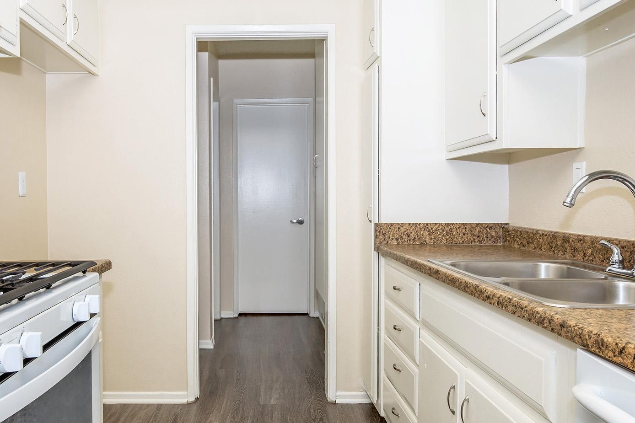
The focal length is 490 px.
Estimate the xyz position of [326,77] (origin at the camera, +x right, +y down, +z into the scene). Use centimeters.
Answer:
(4, -74, 272)

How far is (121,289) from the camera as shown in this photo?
2.62 metres

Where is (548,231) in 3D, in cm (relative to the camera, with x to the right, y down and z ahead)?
(92, 8, 212)

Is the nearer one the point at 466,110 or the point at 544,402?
the point at 544,402

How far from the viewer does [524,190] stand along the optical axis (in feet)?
7.70

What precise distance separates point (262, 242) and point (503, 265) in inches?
120

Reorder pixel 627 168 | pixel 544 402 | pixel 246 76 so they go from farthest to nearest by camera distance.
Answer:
1. pixel 246 76
2. pixel 627 168
3. pixel 544 402

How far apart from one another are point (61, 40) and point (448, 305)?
75.5 inches

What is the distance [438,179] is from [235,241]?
98.7 inches

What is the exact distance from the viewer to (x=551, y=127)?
6.30 ft

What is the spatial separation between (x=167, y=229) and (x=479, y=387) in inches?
71.9

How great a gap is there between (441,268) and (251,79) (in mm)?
3271

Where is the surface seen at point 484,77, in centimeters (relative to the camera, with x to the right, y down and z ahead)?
(63, -52, 197)

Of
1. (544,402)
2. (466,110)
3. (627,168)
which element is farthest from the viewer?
(466,110)

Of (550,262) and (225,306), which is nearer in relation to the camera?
(550,262)

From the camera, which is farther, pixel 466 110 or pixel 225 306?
pixel 225 306

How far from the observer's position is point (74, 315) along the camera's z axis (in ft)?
4.05

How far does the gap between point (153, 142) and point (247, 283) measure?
2.31 meters

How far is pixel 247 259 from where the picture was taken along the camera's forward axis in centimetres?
464

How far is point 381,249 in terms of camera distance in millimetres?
2308

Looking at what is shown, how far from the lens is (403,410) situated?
6.70 ft

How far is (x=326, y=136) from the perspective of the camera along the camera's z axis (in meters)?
2.73

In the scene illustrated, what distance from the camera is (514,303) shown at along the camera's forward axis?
1.15 metres
